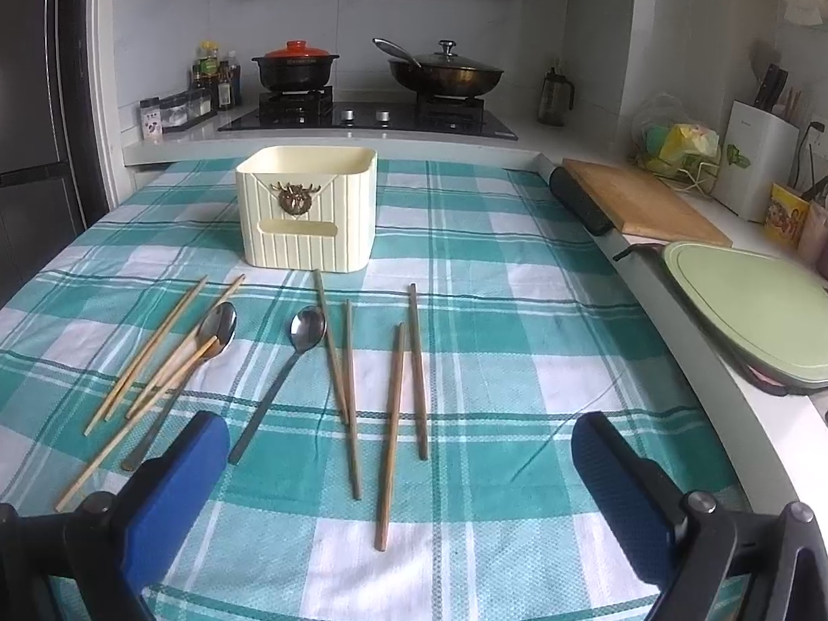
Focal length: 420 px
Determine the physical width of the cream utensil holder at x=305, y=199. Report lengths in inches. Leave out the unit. 6.4
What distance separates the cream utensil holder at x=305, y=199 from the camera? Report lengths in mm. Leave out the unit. 453
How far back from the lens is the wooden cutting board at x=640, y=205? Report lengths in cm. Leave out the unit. 56.7
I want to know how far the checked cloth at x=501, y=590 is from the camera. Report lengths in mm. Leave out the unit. 203
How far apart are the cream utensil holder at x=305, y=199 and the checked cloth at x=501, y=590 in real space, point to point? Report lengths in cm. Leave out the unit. 41.7
